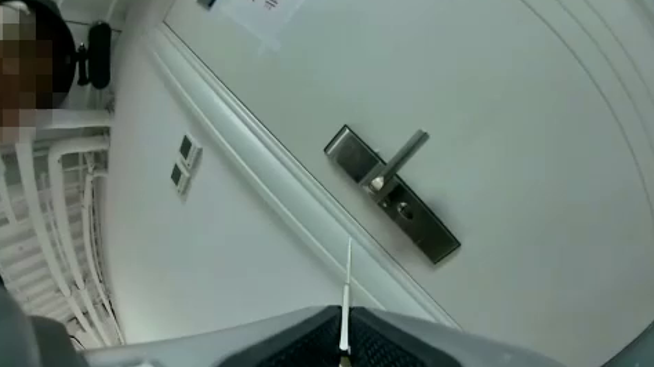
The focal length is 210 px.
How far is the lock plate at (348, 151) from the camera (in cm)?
41.5
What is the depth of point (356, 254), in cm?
43.6
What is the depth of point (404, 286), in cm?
42.9
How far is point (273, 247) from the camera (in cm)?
50.5
